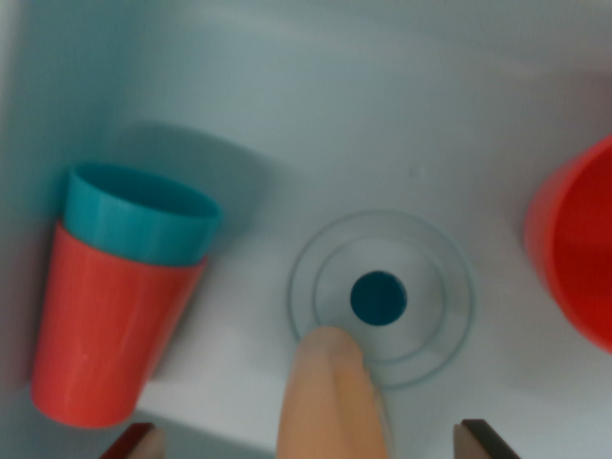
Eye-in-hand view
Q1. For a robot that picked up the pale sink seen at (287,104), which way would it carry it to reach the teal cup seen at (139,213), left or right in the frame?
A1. left

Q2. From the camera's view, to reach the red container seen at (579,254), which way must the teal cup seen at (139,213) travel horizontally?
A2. right

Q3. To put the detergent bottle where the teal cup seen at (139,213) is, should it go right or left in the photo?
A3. left

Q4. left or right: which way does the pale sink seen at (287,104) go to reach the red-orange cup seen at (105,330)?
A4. left

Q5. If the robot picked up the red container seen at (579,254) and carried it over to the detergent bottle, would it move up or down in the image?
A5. down

